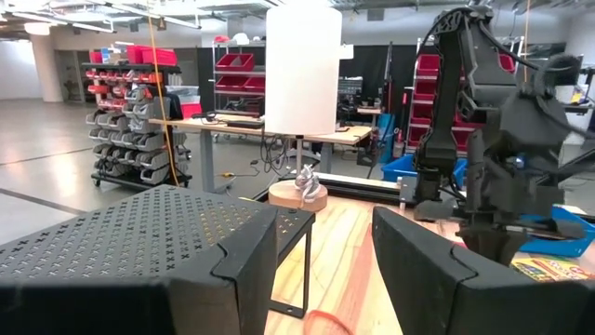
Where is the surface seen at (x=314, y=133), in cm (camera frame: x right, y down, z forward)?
(3.0, -7.5, 62.3)

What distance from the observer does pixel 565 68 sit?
0.343m

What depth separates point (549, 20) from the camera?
3.949m

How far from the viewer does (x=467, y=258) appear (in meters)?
0.067

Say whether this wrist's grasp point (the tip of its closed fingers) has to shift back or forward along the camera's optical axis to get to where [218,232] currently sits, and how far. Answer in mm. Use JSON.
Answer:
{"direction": "forward", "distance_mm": 177}

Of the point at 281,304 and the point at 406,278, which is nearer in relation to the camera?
the point at 406,278

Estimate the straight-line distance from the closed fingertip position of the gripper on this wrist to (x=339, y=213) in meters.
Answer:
0.565

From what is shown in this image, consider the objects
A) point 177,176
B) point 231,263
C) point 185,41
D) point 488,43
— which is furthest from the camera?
point 185,41

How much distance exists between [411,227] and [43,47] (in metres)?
7.013

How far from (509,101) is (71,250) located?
449 millimetres

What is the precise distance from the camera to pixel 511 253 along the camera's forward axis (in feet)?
1.161

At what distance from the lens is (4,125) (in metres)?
5.055

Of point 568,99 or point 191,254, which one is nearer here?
point 191,254

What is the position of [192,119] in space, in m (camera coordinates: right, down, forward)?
(-0.880, -0.415, 2.468)

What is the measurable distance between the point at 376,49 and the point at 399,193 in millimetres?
4061

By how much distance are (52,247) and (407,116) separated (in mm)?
4165

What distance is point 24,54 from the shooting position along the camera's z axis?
16.413 feet

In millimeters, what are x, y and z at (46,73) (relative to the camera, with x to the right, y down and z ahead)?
(-4395, -1678, 5150)

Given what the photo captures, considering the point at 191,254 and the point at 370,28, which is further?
the point at 370,28

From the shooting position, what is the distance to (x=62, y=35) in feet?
16.889

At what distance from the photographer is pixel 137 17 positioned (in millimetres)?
5100

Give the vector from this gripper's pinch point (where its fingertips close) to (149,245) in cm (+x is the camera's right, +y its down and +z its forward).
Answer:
(-14.1, 4.6, 15.1)

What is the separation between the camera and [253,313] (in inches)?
2.84

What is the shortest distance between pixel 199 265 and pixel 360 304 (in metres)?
0.372

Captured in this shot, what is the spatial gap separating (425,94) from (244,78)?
268.7 centimetres

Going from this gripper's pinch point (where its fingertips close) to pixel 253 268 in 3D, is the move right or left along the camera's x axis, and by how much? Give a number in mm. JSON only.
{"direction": "left", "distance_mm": 21}

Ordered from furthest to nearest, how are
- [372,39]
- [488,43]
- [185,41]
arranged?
1. [185,41]
2. [372,39]
3. [488,43]
